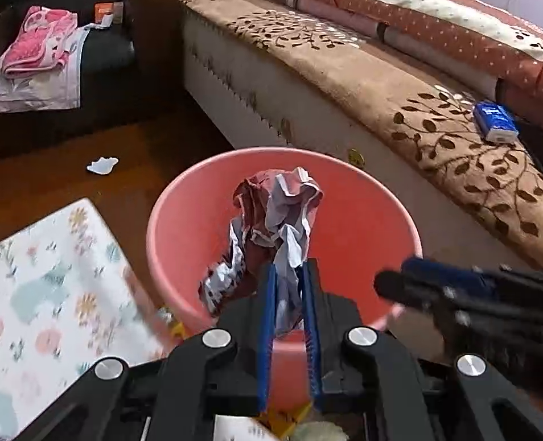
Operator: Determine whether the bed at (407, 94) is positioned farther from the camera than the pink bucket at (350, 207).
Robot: Yes.
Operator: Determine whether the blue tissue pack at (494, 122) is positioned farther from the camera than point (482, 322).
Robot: Yes.
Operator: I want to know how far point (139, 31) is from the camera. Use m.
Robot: 1.075 meters.
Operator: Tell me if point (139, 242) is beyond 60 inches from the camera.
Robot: No.
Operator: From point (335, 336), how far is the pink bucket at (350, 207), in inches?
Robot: 11.2 inches.
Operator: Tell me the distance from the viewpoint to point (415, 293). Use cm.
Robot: 17.0 centimeters.
